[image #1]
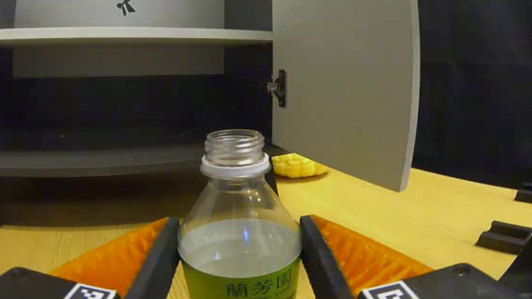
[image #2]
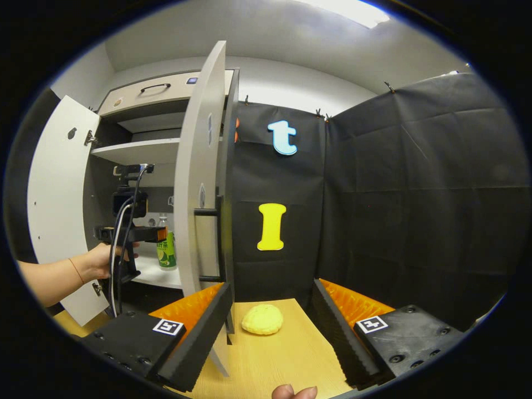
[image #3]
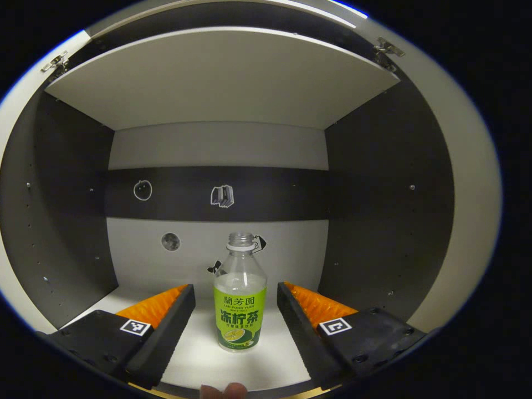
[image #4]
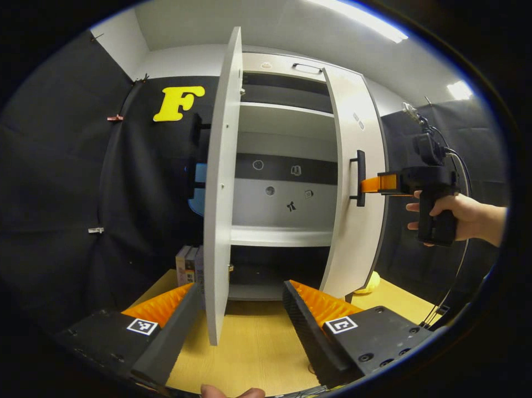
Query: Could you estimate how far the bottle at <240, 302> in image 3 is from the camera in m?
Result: ~0.156 meters.
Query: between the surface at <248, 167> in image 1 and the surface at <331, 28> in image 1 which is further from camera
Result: The surface at <331, 28> in image 1.
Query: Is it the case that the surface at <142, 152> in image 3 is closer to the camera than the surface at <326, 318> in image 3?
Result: Nope.
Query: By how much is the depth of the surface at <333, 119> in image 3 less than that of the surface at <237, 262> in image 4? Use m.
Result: 0.370 meters.
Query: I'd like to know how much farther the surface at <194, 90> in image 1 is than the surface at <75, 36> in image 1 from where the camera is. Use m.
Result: ~0.343 meters.
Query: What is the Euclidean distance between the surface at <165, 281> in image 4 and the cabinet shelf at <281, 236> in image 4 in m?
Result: ~0.606 meters.
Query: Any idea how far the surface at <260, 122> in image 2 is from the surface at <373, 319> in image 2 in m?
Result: ~1.227 meters.
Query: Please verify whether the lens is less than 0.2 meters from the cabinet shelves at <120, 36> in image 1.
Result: Nope.
